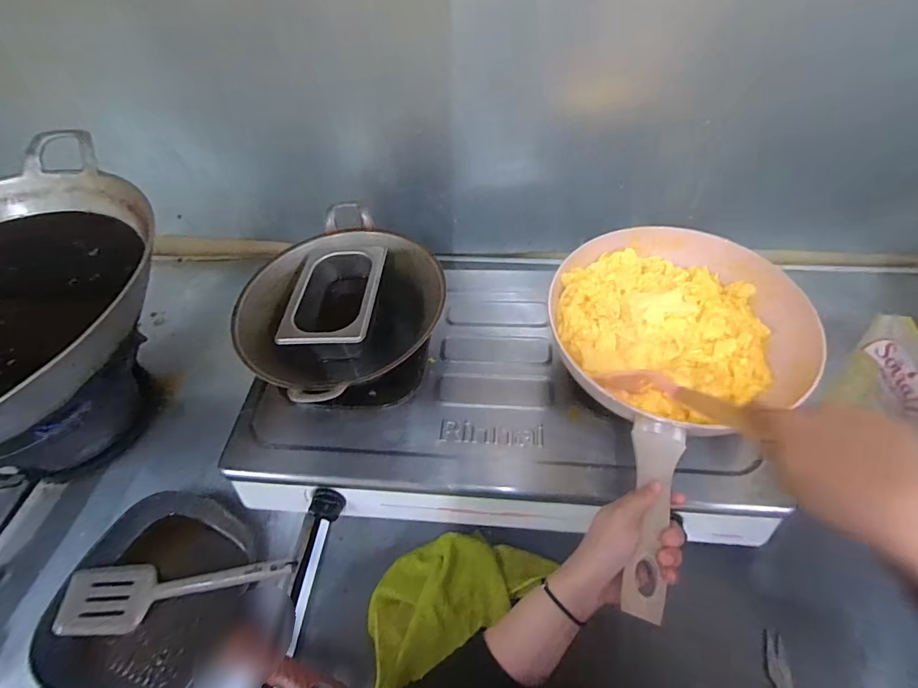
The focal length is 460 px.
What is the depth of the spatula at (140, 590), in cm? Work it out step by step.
Opposite edges: (65, 591), (289, 575)
Real span ≈ 26.6 cm
Span in the image = √((289 - 65)² + (591 - 575)²) = 225 px
Depth = focal length × real span / span in the image = 460 × 26.6 / 225 = 54.4 cm
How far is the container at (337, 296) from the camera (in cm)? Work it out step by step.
Opposite edges: (360, 248), (324, 360)
Real span ≈ 16.1 cm
Span in the image = √((360 - 324)² + (360 - 248)²) = 118 px
Depth = focal length × real span / span in the image = 460 × 16.1 / 118 = 62.8 cm
